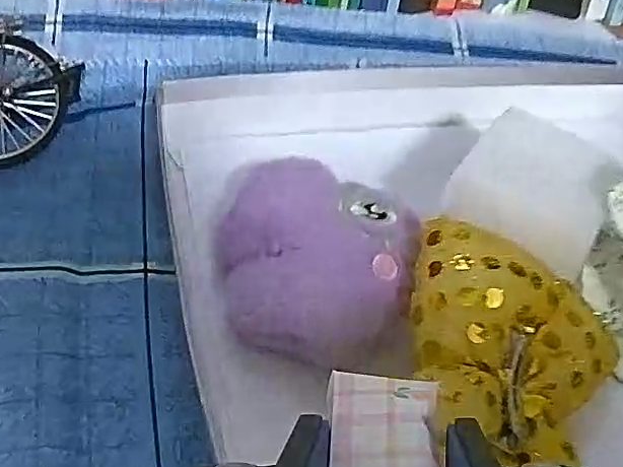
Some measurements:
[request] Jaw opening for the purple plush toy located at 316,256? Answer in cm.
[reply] roughly 6.9 cm
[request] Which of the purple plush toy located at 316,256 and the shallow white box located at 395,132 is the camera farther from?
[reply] the shallow white box
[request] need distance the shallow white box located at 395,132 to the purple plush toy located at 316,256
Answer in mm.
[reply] roughly 103 mm
